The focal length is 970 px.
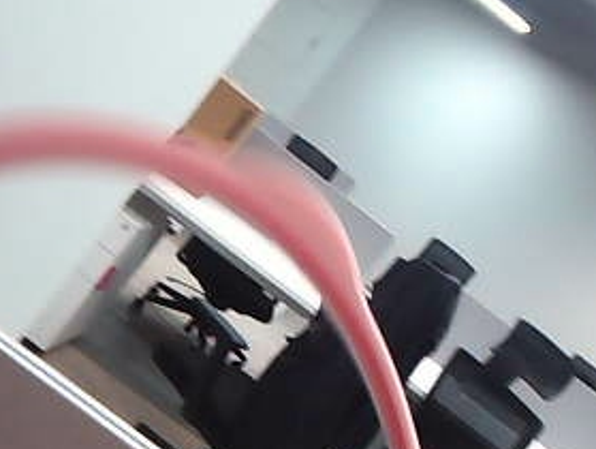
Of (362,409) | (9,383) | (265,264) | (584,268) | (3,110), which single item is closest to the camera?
(9,383)

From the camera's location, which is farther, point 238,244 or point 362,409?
point 238,244

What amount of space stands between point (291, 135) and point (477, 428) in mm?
1944

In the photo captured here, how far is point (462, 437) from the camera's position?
3.08m

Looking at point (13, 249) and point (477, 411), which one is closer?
point (13, 249)

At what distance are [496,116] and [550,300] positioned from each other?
1.10 meters

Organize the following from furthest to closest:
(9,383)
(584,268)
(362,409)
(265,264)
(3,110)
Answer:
(584,268) > (265,264) > (362,409) > (3,110) > (9,383)

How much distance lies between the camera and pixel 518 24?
5.62 meters

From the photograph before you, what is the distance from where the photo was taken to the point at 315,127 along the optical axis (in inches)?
232.66

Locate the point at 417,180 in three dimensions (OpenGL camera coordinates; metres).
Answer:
(0.696, 0.252, -5.680)

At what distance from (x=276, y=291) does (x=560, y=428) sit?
5.012 ft

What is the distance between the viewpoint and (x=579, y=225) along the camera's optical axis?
5.42 metres

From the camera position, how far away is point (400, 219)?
5664 mm

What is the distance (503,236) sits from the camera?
550.4cm

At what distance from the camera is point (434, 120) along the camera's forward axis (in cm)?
571.6

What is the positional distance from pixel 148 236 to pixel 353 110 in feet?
8.39

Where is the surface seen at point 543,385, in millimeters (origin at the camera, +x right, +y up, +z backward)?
(790, -518, -3093)

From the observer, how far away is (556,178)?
5494 millimetres

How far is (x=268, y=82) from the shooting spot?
19.523 ft

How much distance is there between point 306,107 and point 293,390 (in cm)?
345.9

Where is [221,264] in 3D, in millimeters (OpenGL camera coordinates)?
(-312, -161, -3933)

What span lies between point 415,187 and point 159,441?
2931 millimetres

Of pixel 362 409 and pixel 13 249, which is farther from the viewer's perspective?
pixel 362 409
